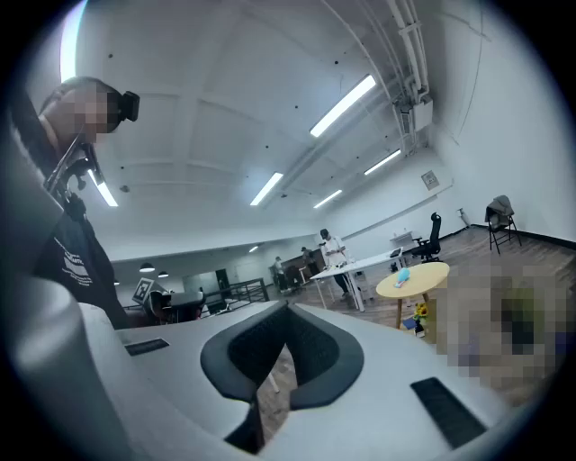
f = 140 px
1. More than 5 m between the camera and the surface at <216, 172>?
No.
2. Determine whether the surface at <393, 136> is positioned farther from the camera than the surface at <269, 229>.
No.
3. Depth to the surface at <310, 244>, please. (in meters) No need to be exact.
6.6 m.
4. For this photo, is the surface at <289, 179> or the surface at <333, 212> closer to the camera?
The surface at <289, 179>.
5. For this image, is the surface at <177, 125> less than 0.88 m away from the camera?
No.
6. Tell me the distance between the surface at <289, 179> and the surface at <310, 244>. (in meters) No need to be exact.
3.5 m.
